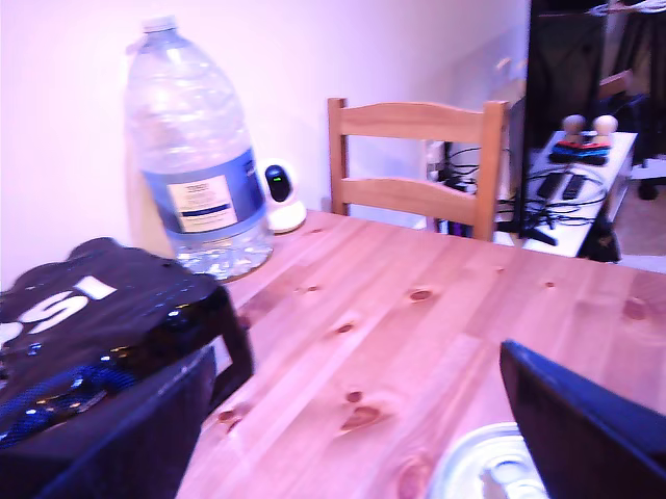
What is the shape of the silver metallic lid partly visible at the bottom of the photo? Round
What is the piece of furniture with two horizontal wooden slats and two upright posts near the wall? It is a wooden chair.
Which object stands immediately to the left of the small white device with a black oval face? A large clear plastic bottle
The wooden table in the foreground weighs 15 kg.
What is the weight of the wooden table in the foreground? The wooden table weighs 15 kg.
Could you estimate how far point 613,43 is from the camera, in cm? 224.0 centimeters
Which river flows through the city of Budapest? The Danube
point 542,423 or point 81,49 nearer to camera Point 542,423
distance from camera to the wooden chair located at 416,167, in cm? 137.7 centimeters
